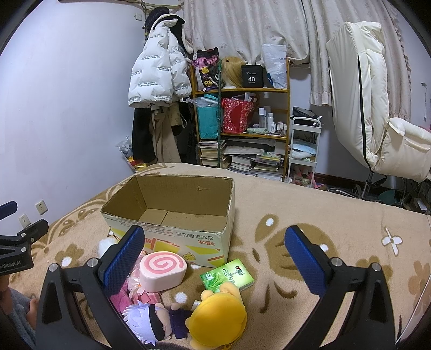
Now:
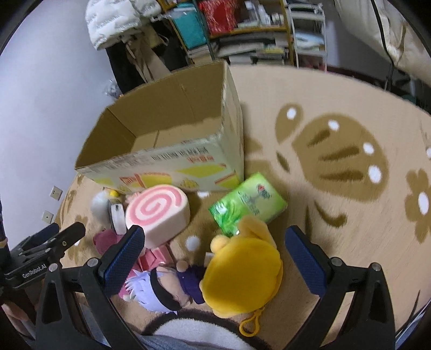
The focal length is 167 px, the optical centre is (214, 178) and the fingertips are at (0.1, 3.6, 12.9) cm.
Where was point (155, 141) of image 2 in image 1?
[164, 217]
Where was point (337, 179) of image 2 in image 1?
[293, 269]
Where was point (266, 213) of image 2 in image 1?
[240, 283]
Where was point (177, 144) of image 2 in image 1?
[197, 231]
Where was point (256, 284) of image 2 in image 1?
[228, 324]
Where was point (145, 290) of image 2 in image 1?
[142, 316]
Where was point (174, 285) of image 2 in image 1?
[165, 318]
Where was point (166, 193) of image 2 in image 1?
[173, 258]
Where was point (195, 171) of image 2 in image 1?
[198, 249]
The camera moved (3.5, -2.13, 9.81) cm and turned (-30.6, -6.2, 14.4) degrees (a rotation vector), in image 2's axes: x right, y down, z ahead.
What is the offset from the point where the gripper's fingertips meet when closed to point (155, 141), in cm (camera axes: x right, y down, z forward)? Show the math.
In image 1: (164, 217)
Lens distortion: small
Without the rotation = (164, 217) rotated by (30.6, 6.2, -14.4) degrees = (183, 136)
Shift in x = 183 - 155 = 28 px
Pixels from centre = 183 - 214 = -31 px
Depth = (focal length * move right - pixels from centre * move ahead) / shift = (167 * 3.5 - (-31) * 9.81) / 28 = (584.5 - (-304.11)) / 28 = 888.61 / 28 = 31.7 cm
Right of the camera ≈ -12.0 cm
Down from the camera ≈ -7.5 cm
From the fingertips = (right, down, depth) - fingertips = (-12.0, -7.5, 31.7) - (0.1, 3.6, 12.9) = (-12.1, -11.1, 18.8) cm
Would the fingertips close on that exact spot? no
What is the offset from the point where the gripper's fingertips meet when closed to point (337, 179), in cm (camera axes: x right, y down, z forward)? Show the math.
In image 1: (293, 269)
Lens distortion: too large to triangulate
Depth by eye ≈ 17.4 cm
Right of the camera ≈ 16.0 cm
Down from the camera ≈ 0.1 cm
From the fingertips = (right, down, depth) - fingertips = (16.0, 0.1, 17.4) - (0.1, 3.6, 12.9) = (15.9, -3.5, 4.5) cm
Would the fingertips close on that exact spot? no
